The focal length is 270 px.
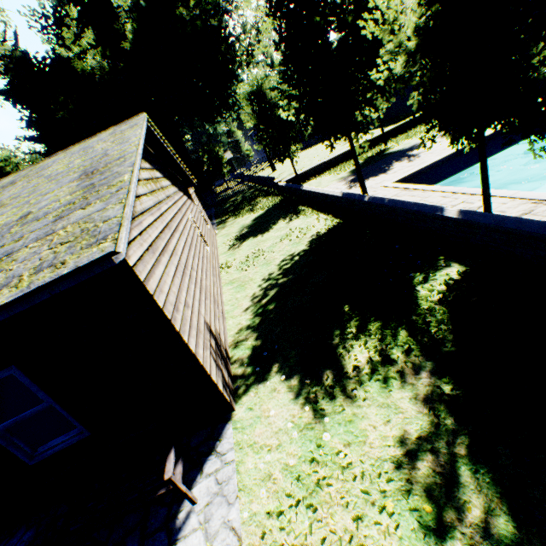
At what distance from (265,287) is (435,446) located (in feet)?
19.6

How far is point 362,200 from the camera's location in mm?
9406

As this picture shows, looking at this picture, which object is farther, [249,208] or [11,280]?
[249,208]

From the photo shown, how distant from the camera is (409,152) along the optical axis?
1571 cm

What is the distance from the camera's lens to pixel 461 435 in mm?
3152

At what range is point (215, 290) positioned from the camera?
840cm

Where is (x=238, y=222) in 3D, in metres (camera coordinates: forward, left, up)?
(18.89, 2.39, 3.51)

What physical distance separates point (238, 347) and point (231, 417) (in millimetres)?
1832

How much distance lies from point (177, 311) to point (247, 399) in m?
2.06

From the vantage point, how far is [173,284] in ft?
16.0

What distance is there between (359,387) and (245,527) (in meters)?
2.30

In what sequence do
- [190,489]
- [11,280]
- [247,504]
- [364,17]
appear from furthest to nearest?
[364,17] > [190,489] > [247,504] > [11,280]

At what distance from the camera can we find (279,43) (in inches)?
364

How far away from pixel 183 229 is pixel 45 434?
618 cm

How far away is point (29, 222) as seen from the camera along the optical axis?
3.31 metres

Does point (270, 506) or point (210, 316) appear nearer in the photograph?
point (270, 506)

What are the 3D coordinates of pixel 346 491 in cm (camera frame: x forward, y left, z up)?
(315, -85, -252)

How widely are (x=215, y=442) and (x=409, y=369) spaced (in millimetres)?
3278

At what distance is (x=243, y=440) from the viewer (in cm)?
426

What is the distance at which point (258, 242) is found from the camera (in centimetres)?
1289

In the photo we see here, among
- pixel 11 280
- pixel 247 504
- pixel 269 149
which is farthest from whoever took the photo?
pixel 269 149

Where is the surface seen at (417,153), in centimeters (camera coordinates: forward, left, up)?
(1468, -778, 640)

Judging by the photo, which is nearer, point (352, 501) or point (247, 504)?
point (352, 501)
